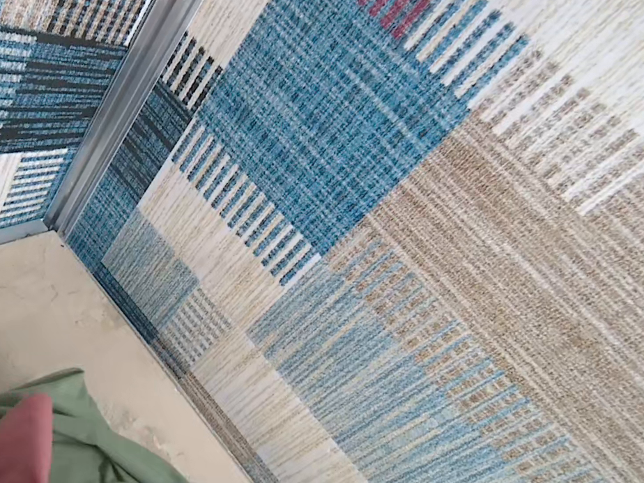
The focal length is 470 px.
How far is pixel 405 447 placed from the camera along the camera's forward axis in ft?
1.83

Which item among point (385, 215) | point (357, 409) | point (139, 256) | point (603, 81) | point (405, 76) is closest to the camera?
point (603, 81)

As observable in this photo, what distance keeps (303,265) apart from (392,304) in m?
0.10

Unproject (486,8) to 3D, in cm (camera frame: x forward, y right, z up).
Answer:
(44.3, 12.8, 17.9)

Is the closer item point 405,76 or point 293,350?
point 405,76

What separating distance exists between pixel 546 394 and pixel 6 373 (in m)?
0.53

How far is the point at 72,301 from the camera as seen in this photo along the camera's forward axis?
0.53m

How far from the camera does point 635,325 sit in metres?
0.47

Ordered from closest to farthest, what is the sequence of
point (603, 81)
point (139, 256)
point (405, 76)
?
point (603, 81)
point (405, 76)
point (139, 256)

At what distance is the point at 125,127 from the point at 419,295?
1.312ft

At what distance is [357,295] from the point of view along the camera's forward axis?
536mm

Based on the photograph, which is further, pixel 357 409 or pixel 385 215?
pixel 357 409

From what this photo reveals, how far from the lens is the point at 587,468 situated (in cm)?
50.8

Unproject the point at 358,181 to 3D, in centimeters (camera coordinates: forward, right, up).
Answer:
(50.6, 3.1, 5.7)

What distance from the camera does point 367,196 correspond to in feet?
1.67

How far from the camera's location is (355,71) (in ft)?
1.58

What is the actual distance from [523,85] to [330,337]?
29.3cm

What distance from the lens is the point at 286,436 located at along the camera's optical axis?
1.993 ft

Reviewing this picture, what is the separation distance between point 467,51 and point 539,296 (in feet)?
0.70

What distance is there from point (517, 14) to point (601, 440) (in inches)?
14.17

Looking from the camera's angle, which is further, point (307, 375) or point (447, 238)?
point (307, 375)

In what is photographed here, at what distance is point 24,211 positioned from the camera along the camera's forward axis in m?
0.56

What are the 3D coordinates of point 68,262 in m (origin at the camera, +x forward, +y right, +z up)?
(0.568, -0.339, -0.025)
